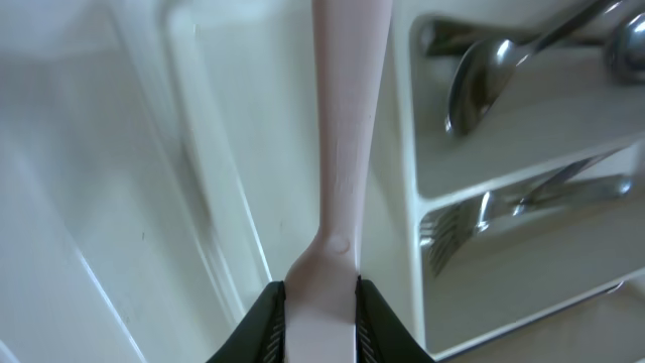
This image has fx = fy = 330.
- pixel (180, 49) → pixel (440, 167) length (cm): 12.9
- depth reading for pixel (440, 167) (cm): 16.0
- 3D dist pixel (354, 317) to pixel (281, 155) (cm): 9.0
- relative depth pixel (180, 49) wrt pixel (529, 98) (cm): -5.7
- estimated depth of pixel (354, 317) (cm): 9.8
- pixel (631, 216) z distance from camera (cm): 24.5
